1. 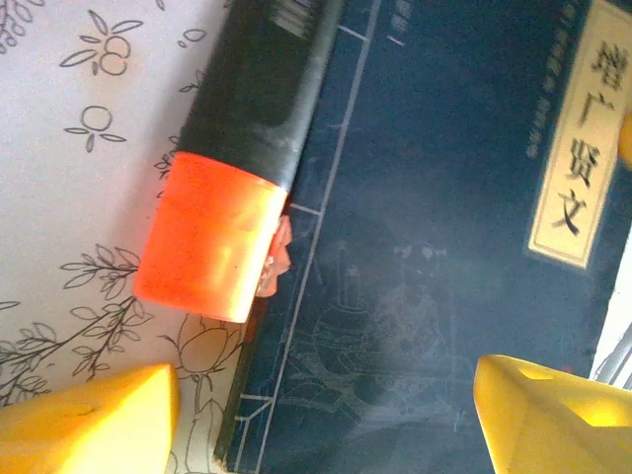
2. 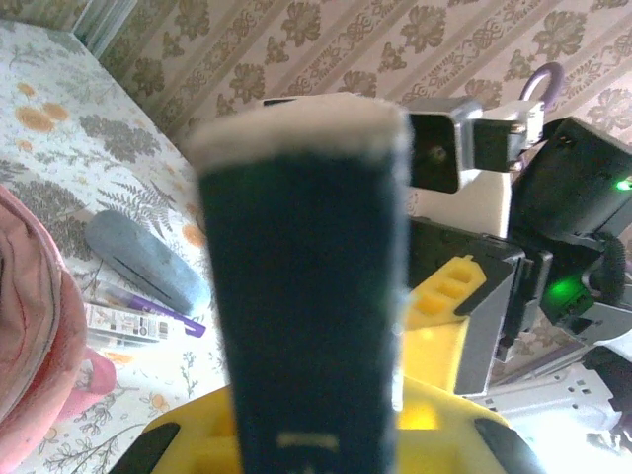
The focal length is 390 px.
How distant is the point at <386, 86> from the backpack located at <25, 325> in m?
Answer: 0.560
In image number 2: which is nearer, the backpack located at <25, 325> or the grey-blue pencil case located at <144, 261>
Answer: backpack
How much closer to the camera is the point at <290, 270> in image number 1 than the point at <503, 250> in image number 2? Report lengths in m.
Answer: 0.069
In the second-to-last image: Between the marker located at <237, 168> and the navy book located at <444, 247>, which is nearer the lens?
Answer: marker
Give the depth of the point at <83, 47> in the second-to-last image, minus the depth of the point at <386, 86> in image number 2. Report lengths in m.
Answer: -0.533
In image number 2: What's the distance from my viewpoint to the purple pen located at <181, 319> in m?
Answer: 0.436
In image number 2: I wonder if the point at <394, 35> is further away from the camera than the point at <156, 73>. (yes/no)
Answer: No.
